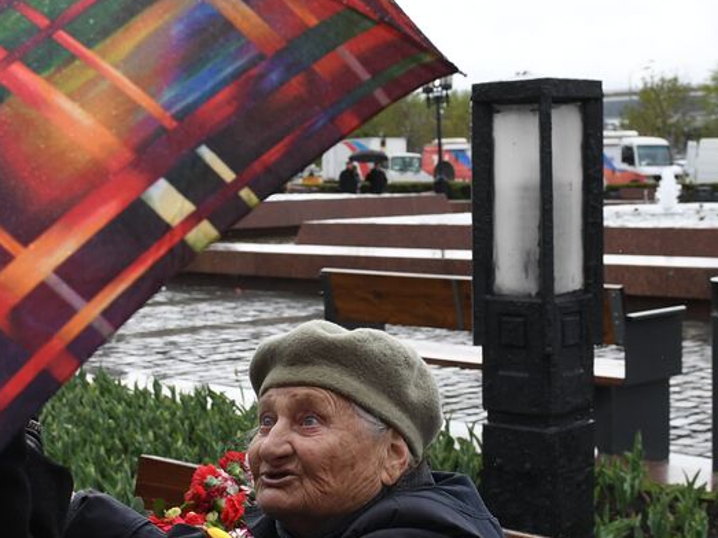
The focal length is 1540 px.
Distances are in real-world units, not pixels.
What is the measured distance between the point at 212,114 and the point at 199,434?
4717mm

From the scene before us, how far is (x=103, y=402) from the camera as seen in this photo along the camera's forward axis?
7.32m

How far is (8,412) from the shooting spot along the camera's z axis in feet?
4.64

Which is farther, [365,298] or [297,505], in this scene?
[365,298]

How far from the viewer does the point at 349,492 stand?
2.49 m

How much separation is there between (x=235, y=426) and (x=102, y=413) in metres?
0.82

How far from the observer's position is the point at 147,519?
2149 mm

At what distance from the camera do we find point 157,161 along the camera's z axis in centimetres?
158

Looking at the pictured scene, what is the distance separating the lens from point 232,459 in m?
3.41

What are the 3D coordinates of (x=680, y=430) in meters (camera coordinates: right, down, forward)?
(1.94, 0.98, 9.43)

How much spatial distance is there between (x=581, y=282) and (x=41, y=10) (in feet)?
14.4

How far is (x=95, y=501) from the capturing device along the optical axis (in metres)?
2.11

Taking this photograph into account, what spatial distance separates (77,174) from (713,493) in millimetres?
4123

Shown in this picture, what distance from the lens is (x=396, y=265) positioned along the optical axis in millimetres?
16127

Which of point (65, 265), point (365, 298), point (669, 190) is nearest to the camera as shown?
point (65, 265)

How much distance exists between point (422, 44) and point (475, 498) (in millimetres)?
865

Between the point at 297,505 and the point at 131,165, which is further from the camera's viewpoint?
the point at 297,505

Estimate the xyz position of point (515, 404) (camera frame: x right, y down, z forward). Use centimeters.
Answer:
(57, 49, 566)

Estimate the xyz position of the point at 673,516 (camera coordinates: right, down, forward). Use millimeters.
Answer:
(1049, 828, 5204)

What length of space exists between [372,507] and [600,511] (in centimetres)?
342

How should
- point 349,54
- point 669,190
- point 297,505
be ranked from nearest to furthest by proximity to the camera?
point 349,54 < point 297,505 < point 669,190

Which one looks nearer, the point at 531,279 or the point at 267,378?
the point at 267,378

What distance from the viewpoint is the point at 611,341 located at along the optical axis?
24.0ft
